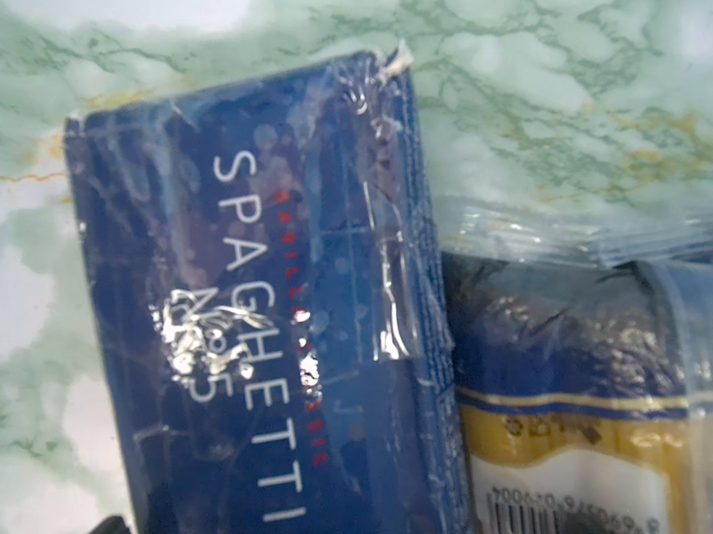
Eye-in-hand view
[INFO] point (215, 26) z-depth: 4.9 inches
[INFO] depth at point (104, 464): 5.2 inches
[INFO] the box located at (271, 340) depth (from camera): 3.6 inches
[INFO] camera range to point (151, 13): 4.9 inches
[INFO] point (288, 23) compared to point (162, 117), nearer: point (162, 117)
